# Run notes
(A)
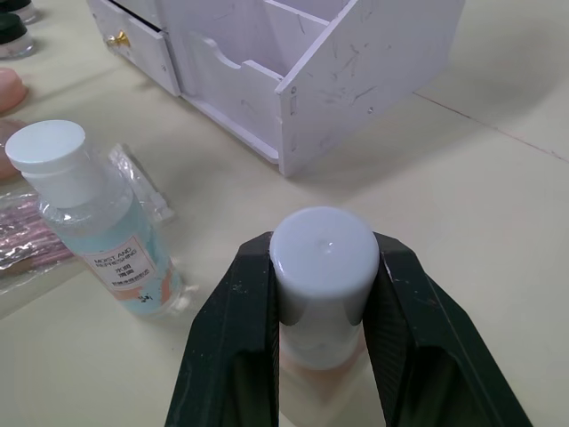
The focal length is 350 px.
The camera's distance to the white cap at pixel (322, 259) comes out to 3.0 in.
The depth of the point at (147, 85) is 11.9 in.
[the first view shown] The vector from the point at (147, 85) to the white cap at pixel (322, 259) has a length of 11.3 in.
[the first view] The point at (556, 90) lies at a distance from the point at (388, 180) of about 6.7 in.
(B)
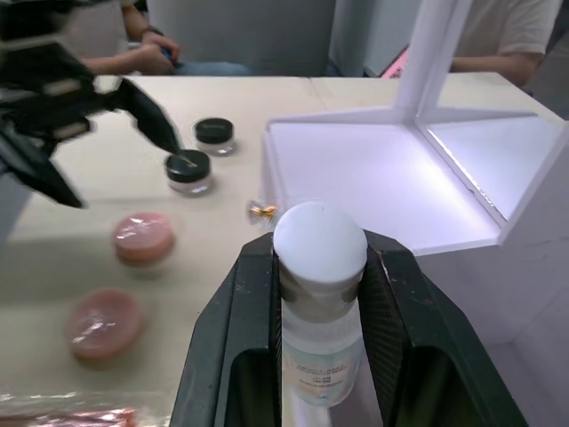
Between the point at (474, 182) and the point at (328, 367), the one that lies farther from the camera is the point at (474, 182).
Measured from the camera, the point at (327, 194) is 8.1 in away.
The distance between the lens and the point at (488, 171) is 8.7 in.
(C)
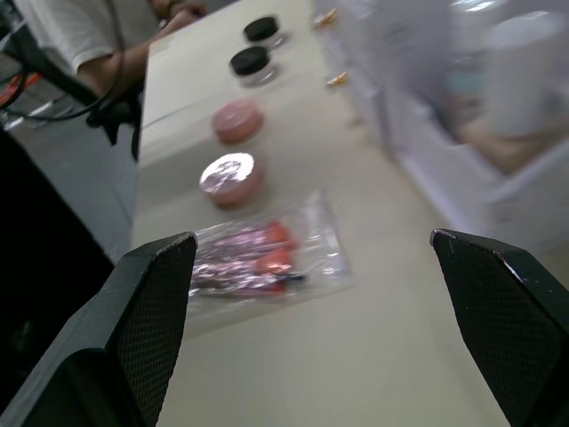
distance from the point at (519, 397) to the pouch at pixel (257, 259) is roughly 7.6 in
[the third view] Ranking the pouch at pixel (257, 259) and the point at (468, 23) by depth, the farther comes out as the pouch at pixel (257, 259).
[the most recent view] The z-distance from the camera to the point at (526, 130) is 5.9 in.
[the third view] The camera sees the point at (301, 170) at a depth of 11.7 in.
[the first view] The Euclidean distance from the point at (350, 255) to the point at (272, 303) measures 0.8 in.
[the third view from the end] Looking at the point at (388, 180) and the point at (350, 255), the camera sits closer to the point at (350, 255).
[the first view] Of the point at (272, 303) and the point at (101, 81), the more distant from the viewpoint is the point at (101, 81).
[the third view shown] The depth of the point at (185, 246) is 3.7 in.
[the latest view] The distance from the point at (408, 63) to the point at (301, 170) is 4.6 in.
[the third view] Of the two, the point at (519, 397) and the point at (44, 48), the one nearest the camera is the point at (519, 397).
